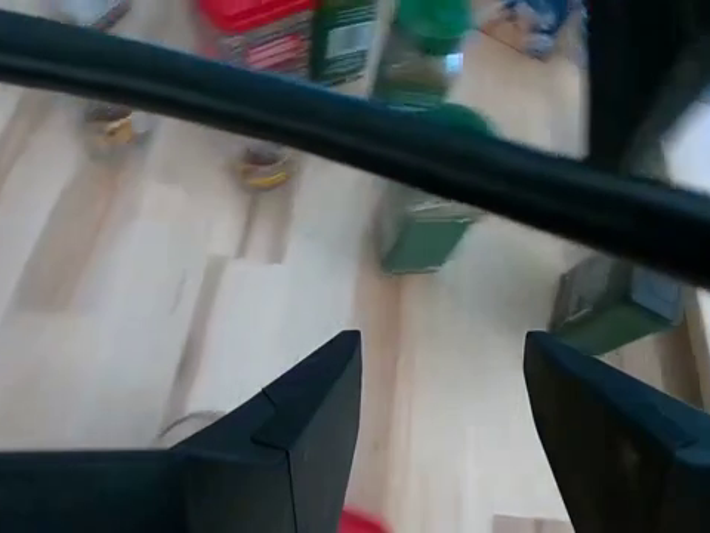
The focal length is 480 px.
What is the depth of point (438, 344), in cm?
28.8
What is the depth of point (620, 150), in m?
0.184
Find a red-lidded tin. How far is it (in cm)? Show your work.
Pixel: (255, 30)
Edge pixels: (200, 39), (309, 39)
Apparent span = 309 - 200 = 109 px
Real span ≈ 6.5 cm
Distance = focal length · real span / apparent span = 480 · 6.5 / 109 = 28.6 cm
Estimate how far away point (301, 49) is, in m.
0.306
